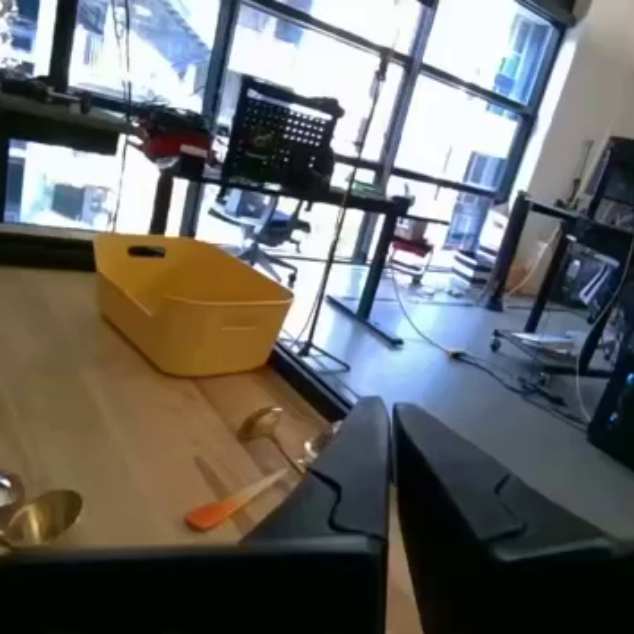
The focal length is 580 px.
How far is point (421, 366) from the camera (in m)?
3.227
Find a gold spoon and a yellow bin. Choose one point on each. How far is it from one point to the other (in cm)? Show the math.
Gold spoon: at (43, 518), depth ≈ 30.5 cm
Yellow bin: at (196, 307), depth ≈ 49.2 cm
Gap in the image plane ≈ 12.1 cm
Depth gap = 49.2 − 30.5 = 18.7 cm
Straight-line distance = √(gap in the image plane² + depth gap²) = √(12.1² + 18.7²) = 22.3 cm
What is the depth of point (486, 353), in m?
3.703
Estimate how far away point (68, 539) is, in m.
0.317
